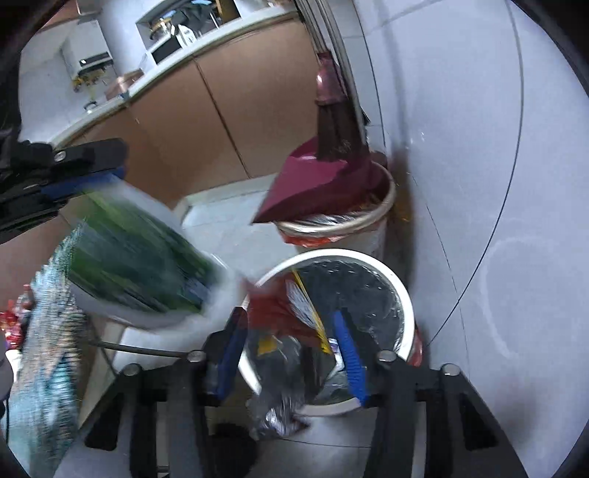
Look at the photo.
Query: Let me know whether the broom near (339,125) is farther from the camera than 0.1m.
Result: Yes
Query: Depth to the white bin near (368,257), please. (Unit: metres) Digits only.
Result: 0.331
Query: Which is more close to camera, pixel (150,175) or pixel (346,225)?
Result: pixel (346,225)
